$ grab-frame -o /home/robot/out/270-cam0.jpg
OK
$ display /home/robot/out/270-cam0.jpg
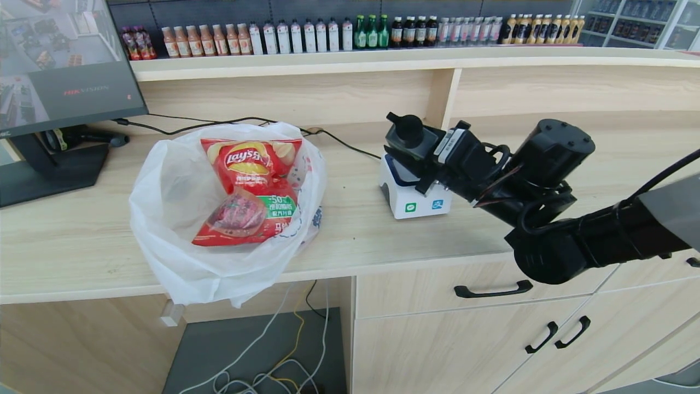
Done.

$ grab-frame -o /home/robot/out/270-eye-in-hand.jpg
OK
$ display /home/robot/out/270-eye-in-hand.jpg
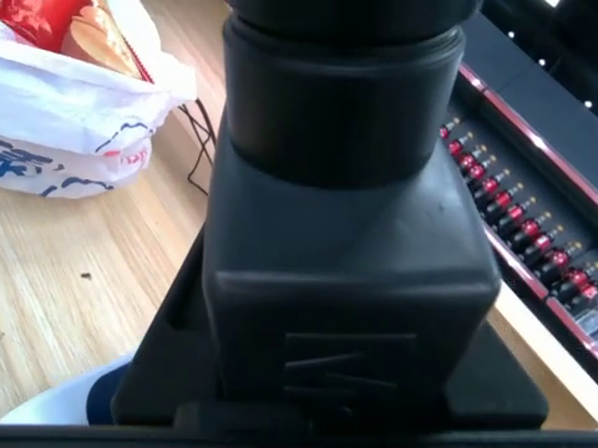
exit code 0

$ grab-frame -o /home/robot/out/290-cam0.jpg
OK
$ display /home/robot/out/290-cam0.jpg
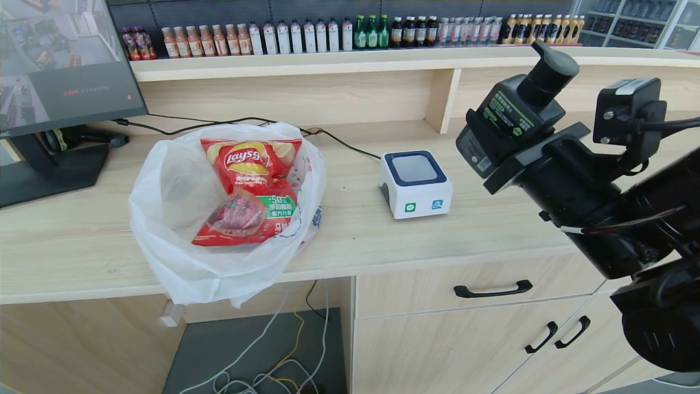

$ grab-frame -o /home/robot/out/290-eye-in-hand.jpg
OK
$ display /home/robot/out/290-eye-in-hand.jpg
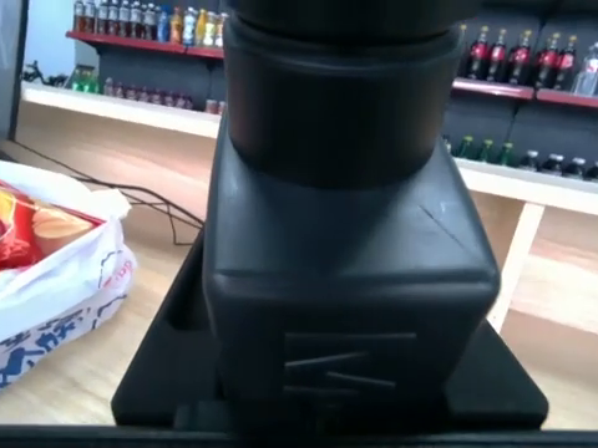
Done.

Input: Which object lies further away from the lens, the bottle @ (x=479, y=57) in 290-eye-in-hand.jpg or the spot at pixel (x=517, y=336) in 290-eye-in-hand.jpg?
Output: the bottle @ (x=479, y=57) in 290-eye-in-hand.jpg
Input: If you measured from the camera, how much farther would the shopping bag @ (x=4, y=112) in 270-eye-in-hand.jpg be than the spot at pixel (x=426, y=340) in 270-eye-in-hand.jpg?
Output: 0.103 m
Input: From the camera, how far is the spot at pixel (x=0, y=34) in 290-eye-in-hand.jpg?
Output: 0.548 m
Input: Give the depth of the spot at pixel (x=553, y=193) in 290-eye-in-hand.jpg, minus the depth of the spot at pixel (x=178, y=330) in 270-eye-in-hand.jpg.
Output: 0.323 m
